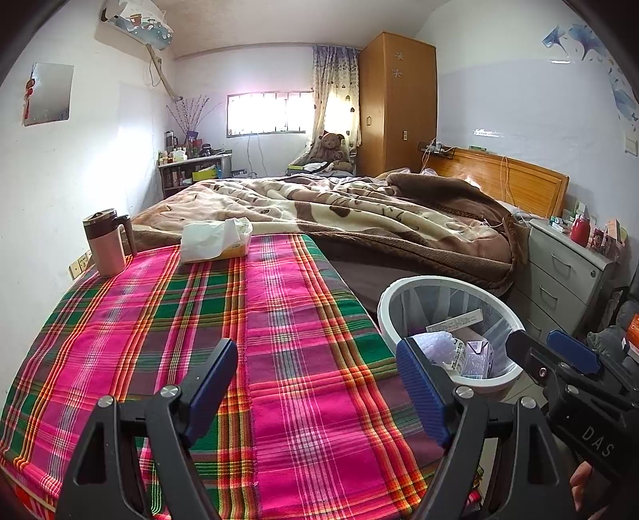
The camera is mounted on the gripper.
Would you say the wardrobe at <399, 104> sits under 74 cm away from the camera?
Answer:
No
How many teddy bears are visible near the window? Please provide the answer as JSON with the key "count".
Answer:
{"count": 1}
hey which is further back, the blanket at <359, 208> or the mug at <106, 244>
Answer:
The blanket
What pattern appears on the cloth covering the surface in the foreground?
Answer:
A multicoloured plaid
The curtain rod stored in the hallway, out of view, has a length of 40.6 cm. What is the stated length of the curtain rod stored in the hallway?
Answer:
40.6 cm
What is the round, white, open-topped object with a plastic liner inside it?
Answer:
It is a waste bin.
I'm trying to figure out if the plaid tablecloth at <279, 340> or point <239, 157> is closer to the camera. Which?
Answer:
The plaid tablecloth at <279, 340>
